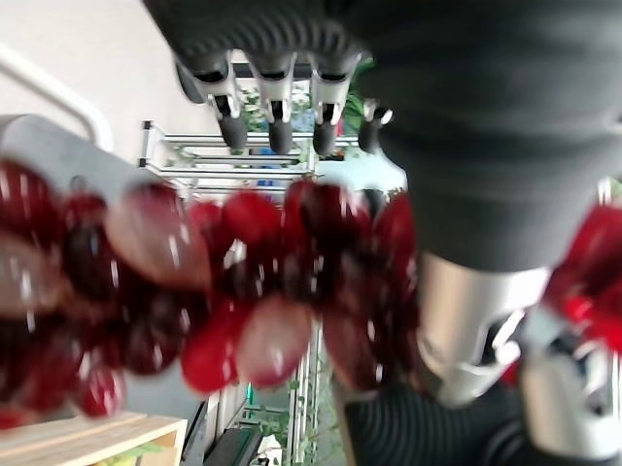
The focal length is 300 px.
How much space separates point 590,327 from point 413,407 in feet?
0.231

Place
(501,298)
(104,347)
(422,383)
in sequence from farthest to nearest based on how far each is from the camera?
1. (104,347)
2. (422,383)
3. (501,298)

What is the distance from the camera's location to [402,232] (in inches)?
4.02

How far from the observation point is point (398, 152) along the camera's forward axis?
6.2cm

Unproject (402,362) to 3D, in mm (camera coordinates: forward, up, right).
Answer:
(103, -38, 28)

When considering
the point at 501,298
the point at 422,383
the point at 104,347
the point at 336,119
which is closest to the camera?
the point at 501,298

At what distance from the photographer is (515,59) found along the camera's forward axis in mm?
42

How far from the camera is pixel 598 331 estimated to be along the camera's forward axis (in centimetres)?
10.8

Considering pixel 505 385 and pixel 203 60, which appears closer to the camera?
pixel 203 60

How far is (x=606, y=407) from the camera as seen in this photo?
0.374ft

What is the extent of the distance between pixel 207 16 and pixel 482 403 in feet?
0.523

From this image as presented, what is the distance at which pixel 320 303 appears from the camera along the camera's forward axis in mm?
112

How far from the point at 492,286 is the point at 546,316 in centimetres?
6.9

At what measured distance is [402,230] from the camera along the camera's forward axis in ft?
0.335

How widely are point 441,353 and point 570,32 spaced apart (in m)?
0.069

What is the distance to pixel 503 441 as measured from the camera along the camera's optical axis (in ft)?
0.405

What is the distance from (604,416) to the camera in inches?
4.47

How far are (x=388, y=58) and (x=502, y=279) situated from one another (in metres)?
0.048

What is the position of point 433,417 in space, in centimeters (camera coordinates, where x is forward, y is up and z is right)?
(12.4, -6.8, 4.7)

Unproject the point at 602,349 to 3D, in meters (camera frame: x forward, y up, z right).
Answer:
(0.112, -0.036, 0.105)

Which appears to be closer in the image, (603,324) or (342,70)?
(603,324)

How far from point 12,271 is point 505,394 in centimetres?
18.6
